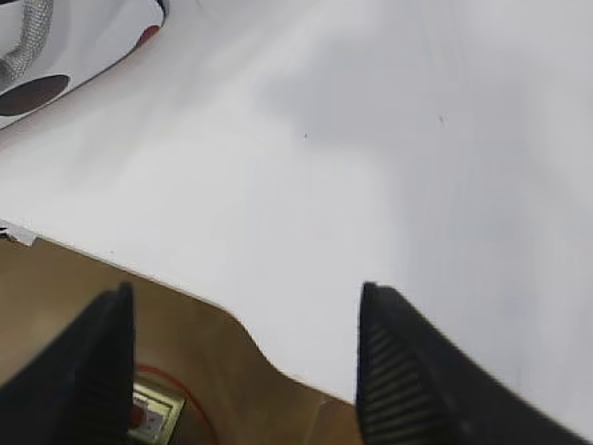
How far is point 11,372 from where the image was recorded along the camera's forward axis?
1173mm

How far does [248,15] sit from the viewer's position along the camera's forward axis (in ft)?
1.60

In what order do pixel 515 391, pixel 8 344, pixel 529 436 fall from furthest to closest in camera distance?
pixel 8 344, pixel 515 391, pixel 529 436

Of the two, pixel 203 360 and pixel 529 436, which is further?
pixel 203 360

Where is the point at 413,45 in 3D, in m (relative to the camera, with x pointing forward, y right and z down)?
(0.480, 0.085, -0.129)

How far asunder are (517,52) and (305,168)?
0.572 feet

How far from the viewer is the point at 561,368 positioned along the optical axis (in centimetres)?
41.8

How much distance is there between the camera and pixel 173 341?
1.20 metres

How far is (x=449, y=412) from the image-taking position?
0.08 m

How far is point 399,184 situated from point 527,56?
134 millimetres

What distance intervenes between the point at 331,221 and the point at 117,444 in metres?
0.34

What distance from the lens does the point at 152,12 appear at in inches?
18.41

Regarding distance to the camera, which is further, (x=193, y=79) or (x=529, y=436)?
(x=193, y=79)

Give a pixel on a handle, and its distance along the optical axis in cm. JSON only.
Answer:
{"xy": [36, 13], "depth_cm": 35.2}

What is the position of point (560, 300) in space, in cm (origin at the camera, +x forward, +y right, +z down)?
(43.0, 16.5, 4.8)

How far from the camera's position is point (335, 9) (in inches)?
19.23

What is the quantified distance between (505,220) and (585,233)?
5.0 cm

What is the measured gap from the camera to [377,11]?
488 mm
